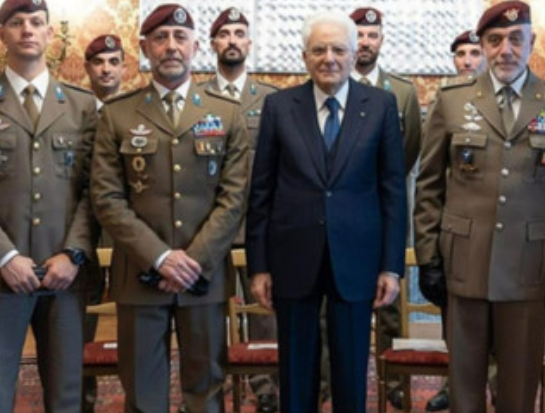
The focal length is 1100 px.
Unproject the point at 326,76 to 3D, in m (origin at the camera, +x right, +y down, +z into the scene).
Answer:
(0.17, -0.41, 3.47)

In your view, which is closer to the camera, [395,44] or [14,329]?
[14,329]

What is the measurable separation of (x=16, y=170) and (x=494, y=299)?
5.09 ft

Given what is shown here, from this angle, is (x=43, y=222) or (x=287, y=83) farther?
(x=287, y=83)

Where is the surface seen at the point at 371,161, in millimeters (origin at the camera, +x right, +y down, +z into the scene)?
(315, -142, 3482)

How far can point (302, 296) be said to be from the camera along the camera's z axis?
3418 millimetres

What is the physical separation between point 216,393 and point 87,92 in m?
1.09

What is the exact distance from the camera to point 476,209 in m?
3.54

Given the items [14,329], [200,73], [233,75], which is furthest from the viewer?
[200,73]

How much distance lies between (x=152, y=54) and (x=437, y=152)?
39.3 inches

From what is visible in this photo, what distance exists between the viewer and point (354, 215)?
3434 mm

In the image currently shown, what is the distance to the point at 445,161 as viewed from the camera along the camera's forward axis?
366cm

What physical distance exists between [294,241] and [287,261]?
7 centimetres

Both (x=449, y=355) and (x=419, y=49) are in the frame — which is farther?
(x=419, y=49)

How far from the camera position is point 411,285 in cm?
719

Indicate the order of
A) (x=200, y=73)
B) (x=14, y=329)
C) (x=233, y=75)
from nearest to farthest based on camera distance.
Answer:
(x=14, y=329) < (x=233, y=75) < (x=200, y=73)

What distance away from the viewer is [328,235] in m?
3.40

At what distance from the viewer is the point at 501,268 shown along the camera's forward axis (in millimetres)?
3481

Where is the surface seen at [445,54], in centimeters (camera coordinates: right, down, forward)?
(122, -107, 766)

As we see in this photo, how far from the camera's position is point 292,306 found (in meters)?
3.46

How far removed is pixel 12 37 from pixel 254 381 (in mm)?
1921

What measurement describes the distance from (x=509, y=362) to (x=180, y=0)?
4.85m

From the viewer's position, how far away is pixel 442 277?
3.63 m
